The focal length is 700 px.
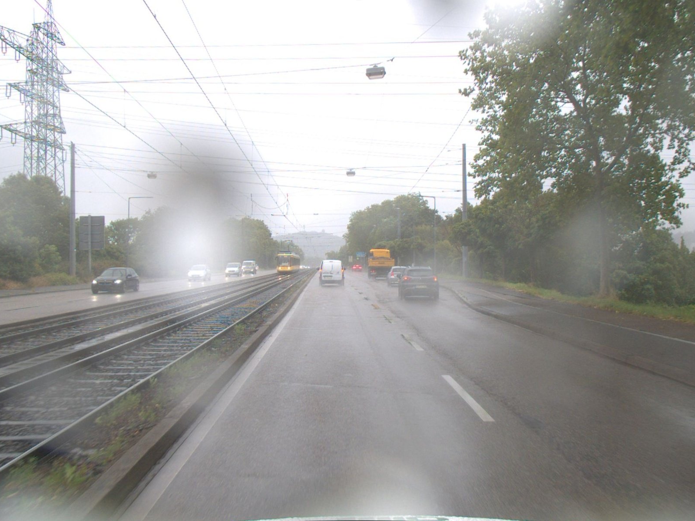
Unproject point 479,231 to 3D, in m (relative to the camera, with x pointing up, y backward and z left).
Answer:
(1.82, -45.39, -8.55)

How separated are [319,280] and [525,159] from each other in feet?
86.8

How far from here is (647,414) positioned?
753 centimetres

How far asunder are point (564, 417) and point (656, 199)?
16.4 metres

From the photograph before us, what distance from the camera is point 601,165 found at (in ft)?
76.5

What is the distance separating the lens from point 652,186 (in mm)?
21086

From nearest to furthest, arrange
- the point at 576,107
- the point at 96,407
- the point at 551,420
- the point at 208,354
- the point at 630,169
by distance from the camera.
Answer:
1. the point at 551,420
2. the point at 96,407
3. the point at 208,354
4. the point at 630,169
5. the point at 576,107

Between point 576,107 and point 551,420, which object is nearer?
point 551,420

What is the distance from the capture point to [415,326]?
19.5 meters

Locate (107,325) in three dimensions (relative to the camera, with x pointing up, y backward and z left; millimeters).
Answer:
(-1912, -21588, 7362)

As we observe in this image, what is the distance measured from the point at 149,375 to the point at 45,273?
5108 cm

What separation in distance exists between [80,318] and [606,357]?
16.2 m

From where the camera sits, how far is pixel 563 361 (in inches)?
469

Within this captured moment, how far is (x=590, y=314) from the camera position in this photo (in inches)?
800

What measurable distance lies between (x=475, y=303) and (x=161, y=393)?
851 inches

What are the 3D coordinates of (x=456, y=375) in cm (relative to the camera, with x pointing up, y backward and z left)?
(-161, -1031, -160)

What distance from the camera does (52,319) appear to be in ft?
74.5

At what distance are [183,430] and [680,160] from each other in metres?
21.5

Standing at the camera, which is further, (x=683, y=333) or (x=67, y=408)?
(x=683, y=333)

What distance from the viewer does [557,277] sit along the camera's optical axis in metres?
52.7

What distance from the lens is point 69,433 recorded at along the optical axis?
7.43 m

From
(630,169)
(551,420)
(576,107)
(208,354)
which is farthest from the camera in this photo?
(576,107)

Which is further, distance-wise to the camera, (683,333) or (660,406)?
(683,333)
